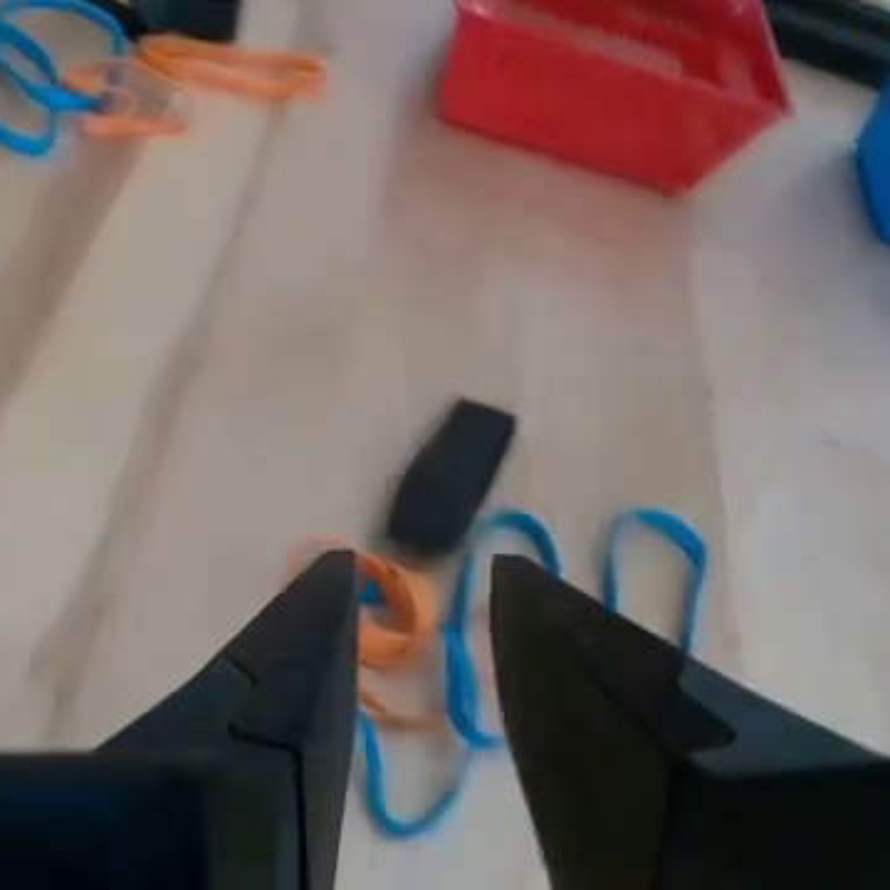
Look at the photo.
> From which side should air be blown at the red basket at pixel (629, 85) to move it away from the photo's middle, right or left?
left
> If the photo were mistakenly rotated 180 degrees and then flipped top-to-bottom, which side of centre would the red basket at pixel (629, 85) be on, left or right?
left
